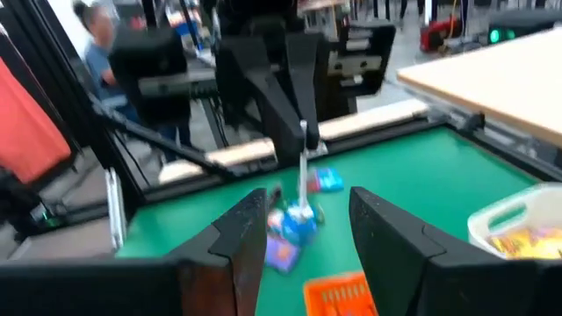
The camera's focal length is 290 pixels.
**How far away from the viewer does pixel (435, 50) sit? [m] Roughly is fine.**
3.68 m.

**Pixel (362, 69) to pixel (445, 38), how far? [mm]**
4301 mm.

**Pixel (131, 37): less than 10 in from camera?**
Yes.

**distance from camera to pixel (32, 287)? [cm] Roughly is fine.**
4 cm.

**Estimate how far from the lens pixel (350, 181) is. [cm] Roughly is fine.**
55 cm.

